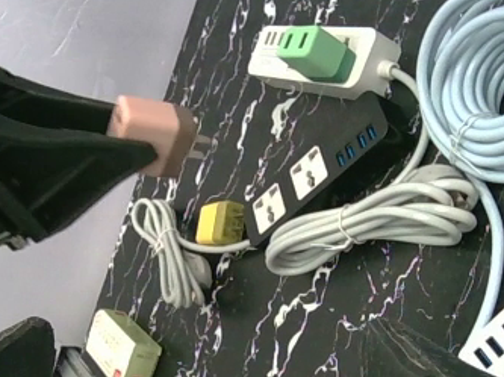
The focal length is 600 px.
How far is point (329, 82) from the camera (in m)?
0.471
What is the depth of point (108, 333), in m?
0.671
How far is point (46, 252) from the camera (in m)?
0.778
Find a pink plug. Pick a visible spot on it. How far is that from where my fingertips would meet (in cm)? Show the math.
Where the fingertips would meet: pixel (206, 328), depth ~ 14.9 cm
Pink plug: pixel (150, 126), depth ~ 33.9 cm
Ahead = object depth - fingertip depth = 33.9 - 14.9 = 19.0 cm
Right of the fingertips ~ -4.2 cm
Down from the fingertips ~ -9.4 cm
Total distance = sqrt(ahead**2 + right**2 + down**2) = sqrt(19.0**2 + (-4.2)**2 + (-9.4)**2) = 21.6 cm
